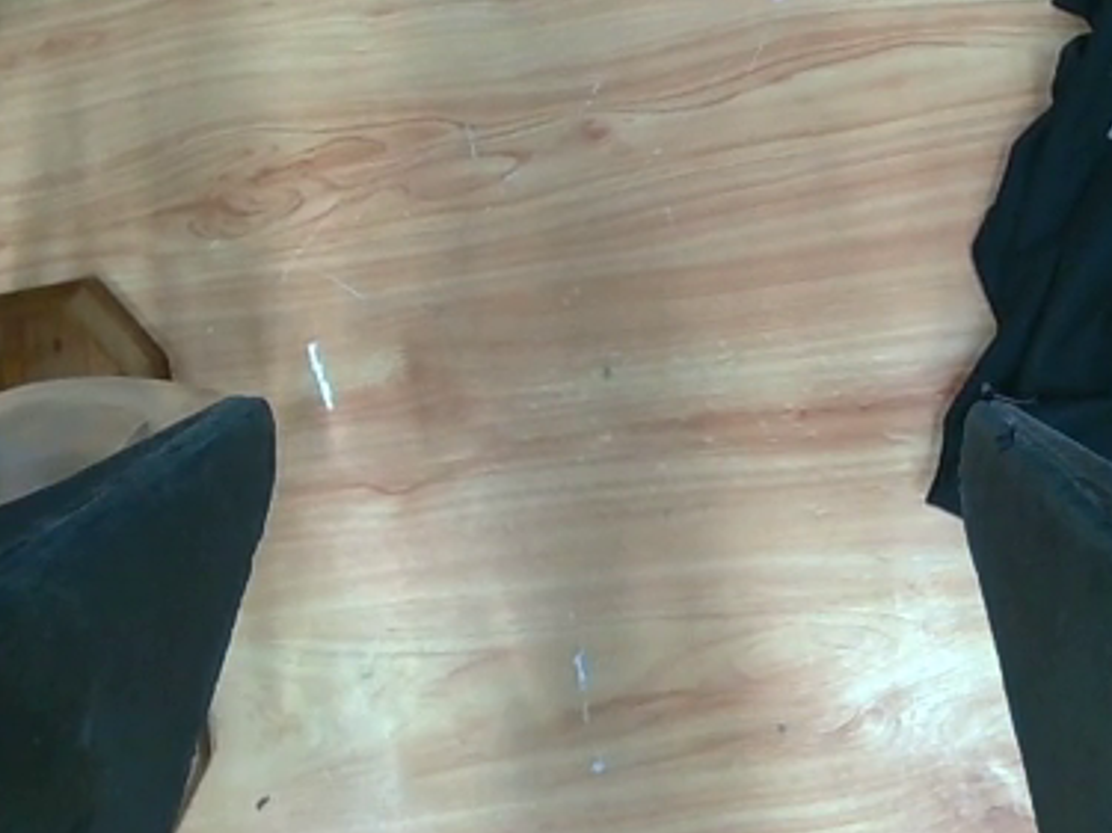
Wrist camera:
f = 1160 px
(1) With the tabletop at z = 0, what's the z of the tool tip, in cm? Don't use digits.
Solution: Twenty-six centimetres.
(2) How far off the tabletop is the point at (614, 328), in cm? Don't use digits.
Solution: Zero centimetres.
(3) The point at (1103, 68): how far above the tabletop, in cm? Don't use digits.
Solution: Four centimetres.
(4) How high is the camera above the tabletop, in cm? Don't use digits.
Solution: Forty-one centimetres.
